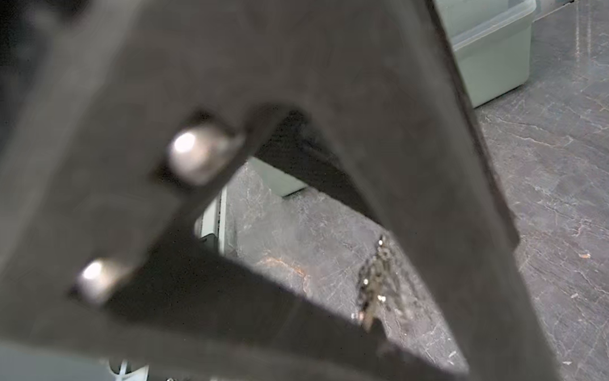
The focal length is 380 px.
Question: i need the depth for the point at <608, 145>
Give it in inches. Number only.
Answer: 15.1

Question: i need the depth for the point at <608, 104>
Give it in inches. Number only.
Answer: 16.4

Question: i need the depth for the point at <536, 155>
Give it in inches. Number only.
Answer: 16.5

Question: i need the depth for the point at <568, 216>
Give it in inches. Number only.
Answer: 14.1

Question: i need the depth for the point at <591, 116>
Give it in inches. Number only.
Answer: 16.5

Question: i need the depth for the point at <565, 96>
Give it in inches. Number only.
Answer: 18.0

